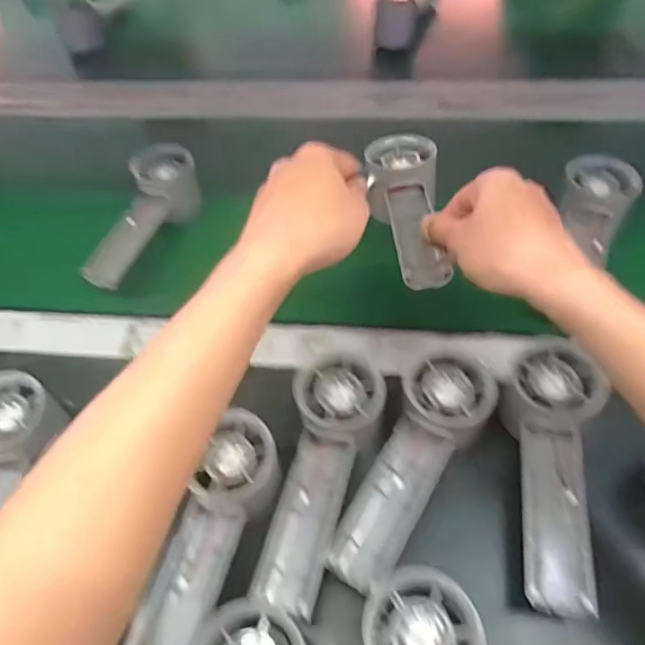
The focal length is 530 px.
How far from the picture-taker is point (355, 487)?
334mm

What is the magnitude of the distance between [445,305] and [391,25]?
44.5 centimetres

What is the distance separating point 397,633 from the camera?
275 millimetres

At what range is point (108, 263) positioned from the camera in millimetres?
465

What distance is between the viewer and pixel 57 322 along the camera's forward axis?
471 mm

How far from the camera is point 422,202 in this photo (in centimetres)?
42.2

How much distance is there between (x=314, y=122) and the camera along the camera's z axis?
2.295ft

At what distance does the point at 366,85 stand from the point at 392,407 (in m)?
0.479

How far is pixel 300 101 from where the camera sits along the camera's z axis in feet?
2.278

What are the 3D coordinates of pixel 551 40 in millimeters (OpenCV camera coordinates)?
(459, -566, 1065)

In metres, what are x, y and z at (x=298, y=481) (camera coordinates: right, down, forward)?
(-0.015, 0.102, 0.338)

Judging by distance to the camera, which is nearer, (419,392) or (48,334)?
(419,392)

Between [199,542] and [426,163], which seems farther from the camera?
[426,163]

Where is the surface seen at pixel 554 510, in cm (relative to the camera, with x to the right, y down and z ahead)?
(13.9, 11.3, 31.8)

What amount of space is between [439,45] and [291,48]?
19.78 inches

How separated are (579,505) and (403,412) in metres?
0.117

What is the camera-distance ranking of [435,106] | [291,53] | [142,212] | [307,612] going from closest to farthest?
[307,612], [142,212], [435,106], [291,53]

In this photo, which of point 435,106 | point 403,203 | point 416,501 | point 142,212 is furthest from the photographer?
point 435,106

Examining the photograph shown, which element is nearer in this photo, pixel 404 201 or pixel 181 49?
pixel 404 201

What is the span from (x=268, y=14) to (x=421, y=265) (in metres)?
0.785

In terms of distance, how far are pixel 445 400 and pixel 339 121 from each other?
47.2 centimetres

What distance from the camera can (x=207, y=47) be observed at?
0.998 metres

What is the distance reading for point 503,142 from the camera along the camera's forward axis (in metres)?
0.819
